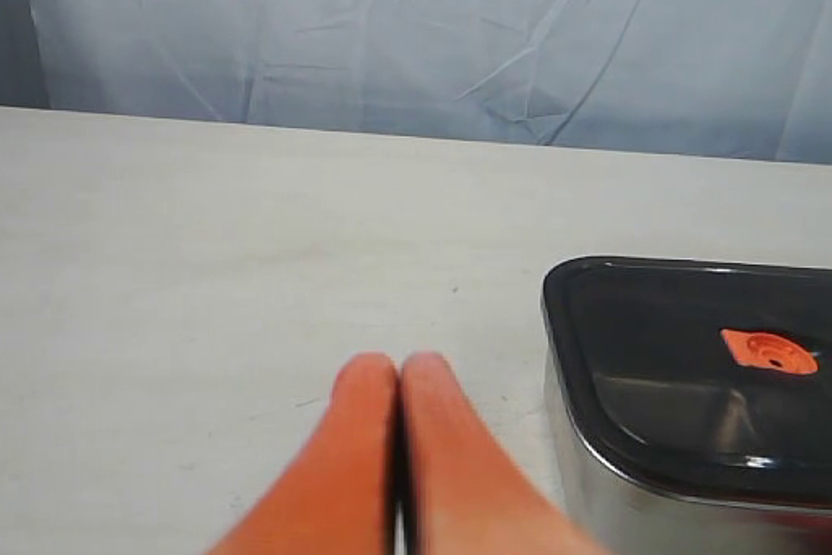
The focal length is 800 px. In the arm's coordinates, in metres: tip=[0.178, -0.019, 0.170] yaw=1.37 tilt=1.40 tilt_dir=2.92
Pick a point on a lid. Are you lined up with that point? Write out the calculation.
Lid: at (732, 382)
Spot straight below the gripper: below the picture
Error right in the picture ≈ 0.151 m
Error up in the picture ≈ 0.153 m
Picture right, in the arm's axes = (cos(yaw), sin(yaw)) = (cos(1.37), sin(1.37)) = (0.199, 0.980)
Picture up, in the arm's axes = (-sin(yaw), cos(yaw)) = (-0.980, 0.199)
Move = error right × picture right + error up × picture up = 0.151 × (0.199, 0.980) + 0.153 × (-0.980, 0.199) = (-0.120, 0.178) m
New position = tip + move = (0.178, -0.019) + (-0.120, 0.178) = (0.058, 0.159) m
Distance to move = √((-0.120)² + 0.178²) = 0.215 m
Lined up (within 0.02 m)? 0.215 ≥ 0.02, so no
